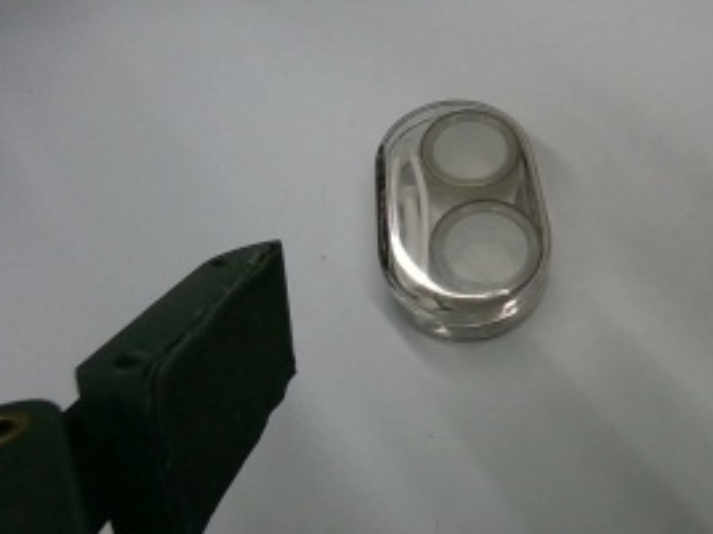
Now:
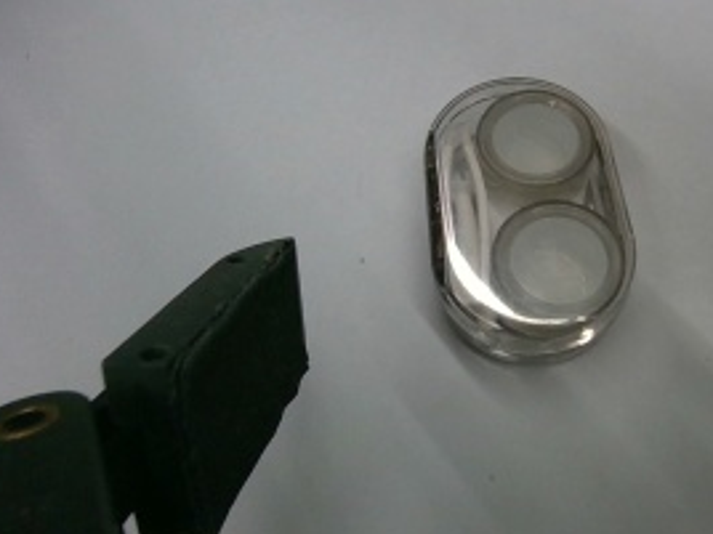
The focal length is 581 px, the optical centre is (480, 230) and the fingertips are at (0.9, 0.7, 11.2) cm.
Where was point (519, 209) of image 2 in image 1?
[454, 206]
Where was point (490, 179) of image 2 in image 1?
[432, 184]
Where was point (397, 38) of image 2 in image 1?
[358, 71]
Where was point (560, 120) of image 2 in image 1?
[491, 134]
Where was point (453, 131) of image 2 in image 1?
[401, 145]
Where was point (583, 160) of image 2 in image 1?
[511, 166]
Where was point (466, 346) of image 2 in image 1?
[413, 328]
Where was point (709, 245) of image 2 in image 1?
[622, 238]
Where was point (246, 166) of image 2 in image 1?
[223, 182]
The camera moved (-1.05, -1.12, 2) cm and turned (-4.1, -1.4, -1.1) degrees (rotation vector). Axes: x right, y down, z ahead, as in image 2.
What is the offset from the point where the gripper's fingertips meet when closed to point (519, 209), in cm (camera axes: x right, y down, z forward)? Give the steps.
Same point in image 1: (454, 206)
Lens distortion: small
Corrected for the turn = (454, 206) rotated by (4.1, 1.4, 1.1) degrees = (469, 164)
Parallax in x = 469 − 519 = -50 px
Pixels from centre = 469 − 480 = -11 px
Depth = (focal length × move right − pixels from centre × move ahead) ÷ parallax = (581 × (-1.05) − (-11) × 2) ÷ (-50) = (-610.05 − (-22)) ÷ (-50) = -588.05 ÷ (-50) = 11.8 cm
Right of the camera = (x − centre x) × depth ÷ focal length = (519 − 480) × 11.8 ÷ 581 = 0.8 cm
Down from the camera = (y − centre y) × depth ÷ focal length = (209 − 230) × 11.8 ÷ 581 = -0.4 cm
From the fingertips = (right, down, depth) − fingertips = (0.8, -0.4, 11.8) − (0.9, 0.7, 11.2) = (-0.1, -1.1, 0.6) cm
Between the fingers? maybe
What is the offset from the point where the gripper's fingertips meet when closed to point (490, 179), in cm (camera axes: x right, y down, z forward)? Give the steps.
Same point in image 1: (432, 184)
Lens distortion: small
Corrected for the turn = (432, 184) rotated by (4.1, 1.4, 1.1) degrees = (447, 141)
Parallax in x = 447 − 490 = -43 px
Pixels from centre = 447 − 480 = -33 px
Depth = (focal length × move right − pixels from centre × move ahead) ÷ parallax = (581 × (-1.05) − (-33) × 2) ÷ (-43) = (-610.05 − (-66)) ÷ (-43) = -544.05 ÷ (-43) = 12.7 cm
Right of the camera = (x − centre x) × depth ÷ focal length = (490 − 480) × 12.7 ÷ 581 = 0.2 cm
Down from the camera = (y − centre y) × depth ÷ focal length = (179 − 230) × 12.7 ÷ 581 = -1.1 cm
From the fingertips = (right, down, depth) − fingertips = (0.2, -1.1, 12.7) − (0.9, 0.7, 11.2) = (-0.7, -1.8, 1.5) cm
Between the fingers? no
